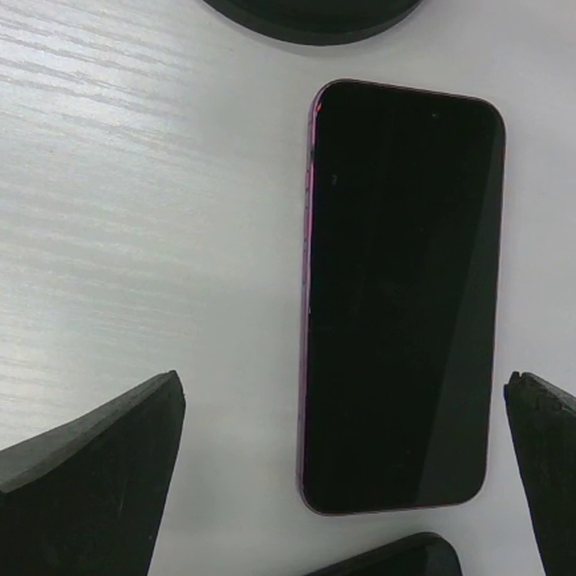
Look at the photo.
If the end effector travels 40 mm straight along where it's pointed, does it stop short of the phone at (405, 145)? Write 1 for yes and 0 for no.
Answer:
1
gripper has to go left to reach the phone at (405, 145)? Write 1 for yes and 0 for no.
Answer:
0
